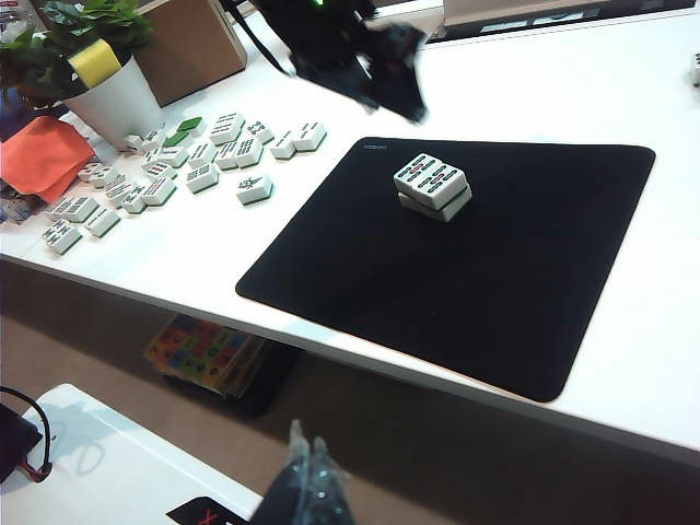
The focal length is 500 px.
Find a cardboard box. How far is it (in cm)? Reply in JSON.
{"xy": [195, 49], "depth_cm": 103.0}
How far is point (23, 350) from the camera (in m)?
1.974
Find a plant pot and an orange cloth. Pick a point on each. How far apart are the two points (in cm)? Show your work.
Plant pot: at (120, 108), depth: about 93.4 cm
Orange cloth: at (47, 153), depth: about 93.5 cm
Offset across the image: about 16.1 cm
Depth offset = 93.5 - 93.4 = 0.1 cm
Distance = sqrt(offset across the image^2 + depth offset^2) = sqrt(16.1^2 + 0.1^2) = 16.1 cm
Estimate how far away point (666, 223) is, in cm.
41.8
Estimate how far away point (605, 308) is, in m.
0.386
